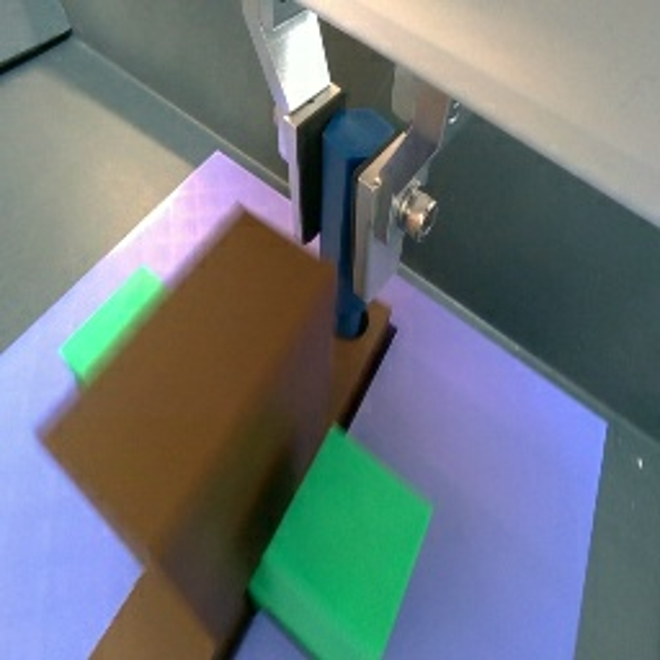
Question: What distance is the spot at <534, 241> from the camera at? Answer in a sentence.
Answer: I'd say 24 centimetres.

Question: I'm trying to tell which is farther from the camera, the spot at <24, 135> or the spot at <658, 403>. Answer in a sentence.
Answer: It would be the spot at <24, 135>.

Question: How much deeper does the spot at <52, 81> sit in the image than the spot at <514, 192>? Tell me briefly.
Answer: Something like 10 centimetres.

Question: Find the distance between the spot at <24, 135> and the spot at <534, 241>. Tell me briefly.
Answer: Best guess: 36 centimetres.

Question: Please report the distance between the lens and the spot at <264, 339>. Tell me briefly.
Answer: Somewhere near 8 centimetres.

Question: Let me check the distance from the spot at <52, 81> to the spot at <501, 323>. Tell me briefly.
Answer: Somewhere around 38 centimetres.

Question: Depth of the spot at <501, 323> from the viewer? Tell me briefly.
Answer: Roughly 27 centimetres from the viewpoint.

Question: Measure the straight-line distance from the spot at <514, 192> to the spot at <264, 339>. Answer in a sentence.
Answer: They're about 21 centimetres apart.

